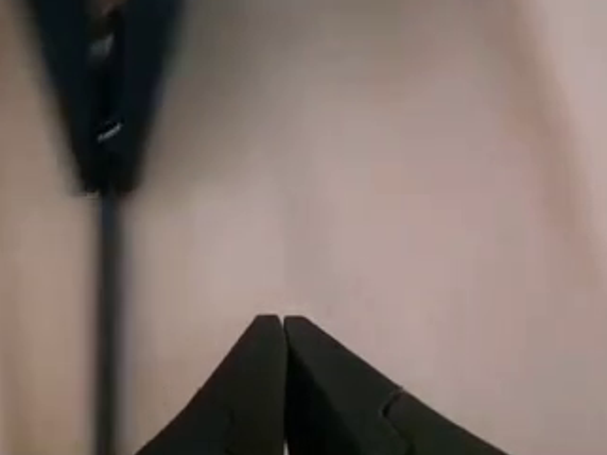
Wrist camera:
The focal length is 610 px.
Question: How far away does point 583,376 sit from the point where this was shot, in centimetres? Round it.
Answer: 14 cm

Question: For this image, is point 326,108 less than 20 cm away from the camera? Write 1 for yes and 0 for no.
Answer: 1

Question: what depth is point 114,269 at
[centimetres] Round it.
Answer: 13 cm

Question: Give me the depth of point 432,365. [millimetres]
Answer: 132 mm

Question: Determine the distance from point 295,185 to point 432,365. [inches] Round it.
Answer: 2 in

